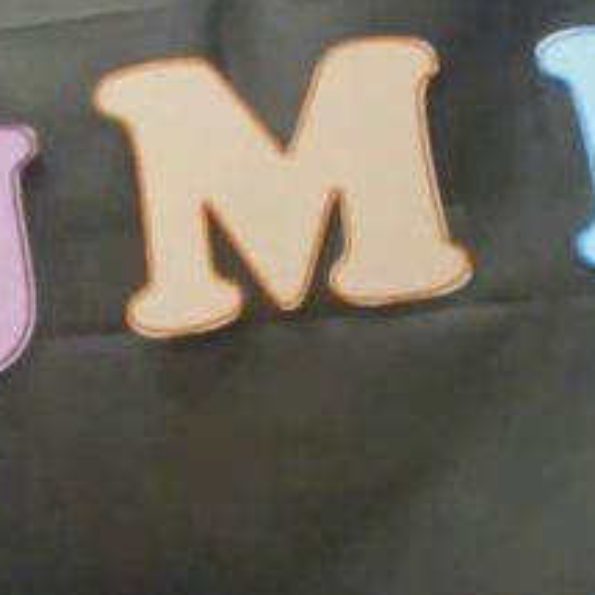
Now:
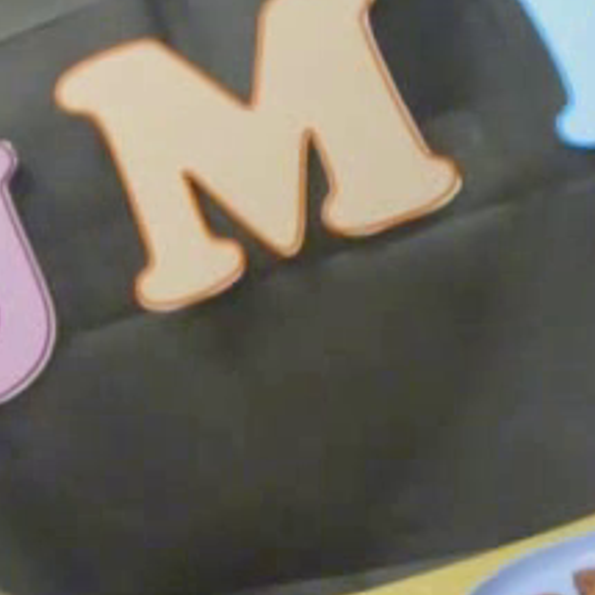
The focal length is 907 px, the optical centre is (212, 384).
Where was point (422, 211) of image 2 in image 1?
[427, 294]
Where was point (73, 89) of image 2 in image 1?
[112, 92]
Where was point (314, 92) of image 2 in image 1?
[352, 152]
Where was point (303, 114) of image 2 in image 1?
[335, 172]
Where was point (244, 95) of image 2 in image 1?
[283, 139]
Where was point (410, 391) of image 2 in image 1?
[367, 463]
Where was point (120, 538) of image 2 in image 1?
[43, 548]
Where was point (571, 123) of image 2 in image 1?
[593, 240]
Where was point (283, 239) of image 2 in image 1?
[285, 292]
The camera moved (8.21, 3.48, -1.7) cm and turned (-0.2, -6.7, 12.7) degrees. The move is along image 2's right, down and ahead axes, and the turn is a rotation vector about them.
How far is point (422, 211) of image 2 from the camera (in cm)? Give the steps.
Match in image 1: (427, 294)
Lens distortion: too large to triangulate
Depth: about 93.6 cm
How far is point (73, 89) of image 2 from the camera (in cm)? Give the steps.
Match in image 1: (112, 92)
Lens distortion: too large to triangulate
Depth: about 101.7 cm
